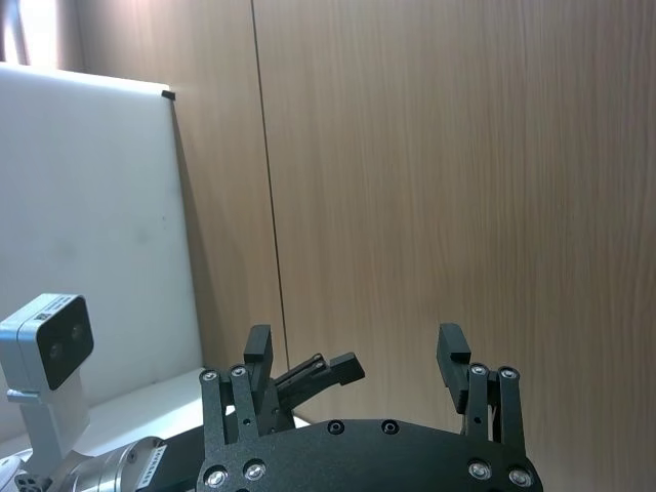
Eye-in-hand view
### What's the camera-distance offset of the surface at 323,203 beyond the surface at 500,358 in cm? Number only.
16.8

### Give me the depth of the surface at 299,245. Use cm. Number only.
68.1

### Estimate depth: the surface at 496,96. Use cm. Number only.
40.9

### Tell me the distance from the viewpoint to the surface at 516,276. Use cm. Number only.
42.6

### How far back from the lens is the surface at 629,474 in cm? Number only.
37.9

